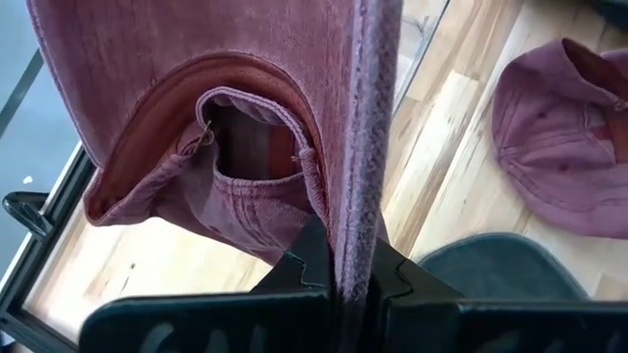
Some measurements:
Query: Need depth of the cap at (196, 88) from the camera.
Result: 14.7 cm.
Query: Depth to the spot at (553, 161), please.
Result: 34.3 cm.
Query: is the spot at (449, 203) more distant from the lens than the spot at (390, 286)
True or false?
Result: True.
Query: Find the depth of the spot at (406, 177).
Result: 37.7 cm.
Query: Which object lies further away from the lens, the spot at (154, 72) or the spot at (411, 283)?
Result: The spot at (154, 72).
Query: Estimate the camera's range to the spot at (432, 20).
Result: 40.2 cm.
